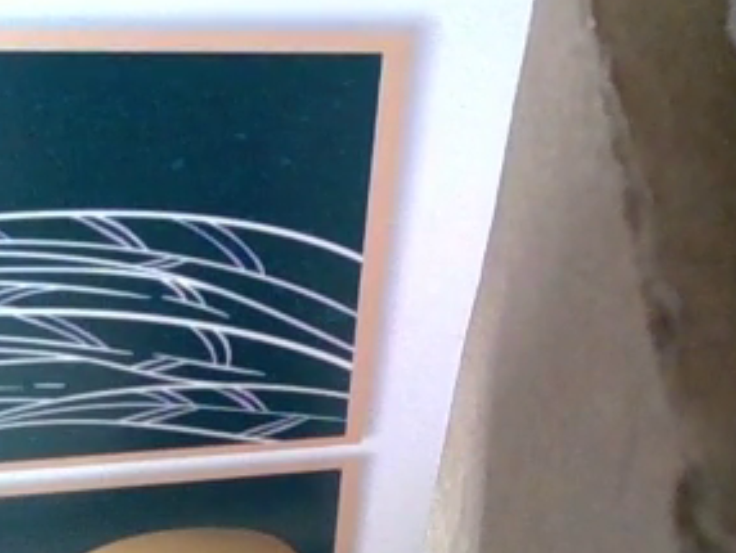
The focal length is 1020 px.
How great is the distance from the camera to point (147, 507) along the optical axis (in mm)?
708

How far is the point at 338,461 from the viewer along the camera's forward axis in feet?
2.273

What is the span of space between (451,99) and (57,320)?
240mm

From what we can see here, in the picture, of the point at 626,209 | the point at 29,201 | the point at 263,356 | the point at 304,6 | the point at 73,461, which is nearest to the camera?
the point at 626,209

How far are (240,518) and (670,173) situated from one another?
71.6 centimetres

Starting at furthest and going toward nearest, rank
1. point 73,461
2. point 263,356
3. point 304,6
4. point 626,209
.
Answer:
point 73,461 > point 263,356 > point 304,6 > point 626,209

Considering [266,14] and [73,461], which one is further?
[73,461]

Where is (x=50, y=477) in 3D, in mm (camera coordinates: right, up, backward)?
(-200, -128, -664)

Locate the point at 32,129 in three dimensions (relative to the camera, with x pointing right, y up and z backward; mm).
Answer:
(-141, 61, -453)

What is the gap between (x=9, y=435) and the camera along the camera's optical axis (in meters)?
0.623

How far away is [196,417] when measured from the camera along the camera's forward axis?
634 mm

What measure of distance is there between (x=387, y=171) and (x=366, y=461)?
0.270 m

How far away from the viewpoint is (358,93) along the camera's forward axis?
457 millimetres

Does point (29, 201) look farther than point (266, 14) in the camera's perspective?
Yes

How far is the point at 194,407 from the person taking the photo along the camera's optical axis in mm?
624

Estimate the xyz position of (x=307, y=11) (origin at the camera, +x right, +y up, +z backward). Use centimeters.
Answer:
(-2.3, 10.6, -42.2)

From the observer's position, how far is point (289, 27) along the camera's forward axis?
0.427 meters

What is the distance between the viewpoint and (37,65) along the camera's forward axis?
43.0cm

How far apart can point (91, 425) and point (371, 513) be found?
23.1cm

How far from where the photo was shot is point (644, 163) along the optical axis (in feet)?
0.181

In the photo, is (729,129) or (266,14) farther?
(266,14)

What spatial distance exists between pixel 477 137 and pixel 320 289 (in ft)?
0.421

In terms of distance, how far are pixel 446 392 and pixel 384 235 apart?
0.509ft
